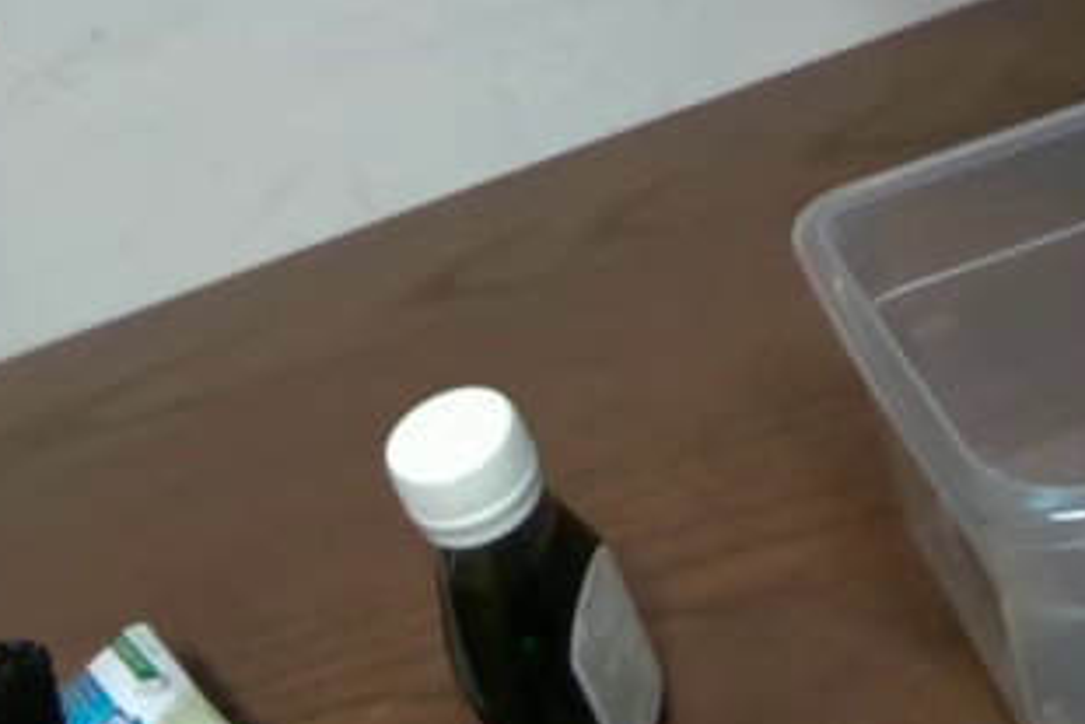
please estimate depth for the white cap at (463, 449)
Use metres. 0.237 metres
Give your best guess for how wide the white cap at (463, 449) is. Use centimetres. 2.9 centimetres
